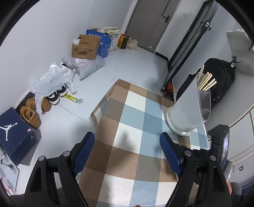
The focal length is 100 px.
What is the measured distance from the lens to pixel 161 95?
1.099 metres

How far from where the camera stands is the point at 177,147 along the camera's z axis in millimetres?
77

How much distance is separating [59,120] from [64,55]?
2.155ft

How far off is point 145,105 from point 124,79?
2.654 ft

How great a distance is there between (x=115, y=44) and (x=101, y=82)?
0.810 metres

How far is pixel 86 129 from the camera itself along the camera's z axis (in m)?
0.609

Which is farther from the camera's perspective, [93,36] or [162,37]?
[162,37]

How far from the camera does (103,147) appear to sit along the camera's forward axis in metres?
0.188

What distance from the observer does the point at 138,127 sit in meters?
0.247

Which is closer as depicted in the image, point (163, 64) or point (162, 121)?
point (162, 121)

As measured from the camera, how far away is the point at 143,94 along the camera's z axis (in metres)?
0.331

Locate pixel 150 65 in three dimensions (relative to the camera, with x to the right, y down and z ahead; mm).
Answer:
(412, -733, 1527)

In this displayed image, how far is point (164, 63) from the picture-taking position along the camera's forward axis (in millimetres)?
1893

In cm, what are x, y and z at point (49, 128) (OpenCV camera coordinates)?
(-53.1, 13.3, 50.5)

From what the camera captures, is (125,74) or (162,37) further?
(162,37)

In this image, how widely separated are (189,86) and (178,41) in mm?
2307

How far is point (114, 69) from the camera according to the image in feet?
3.613
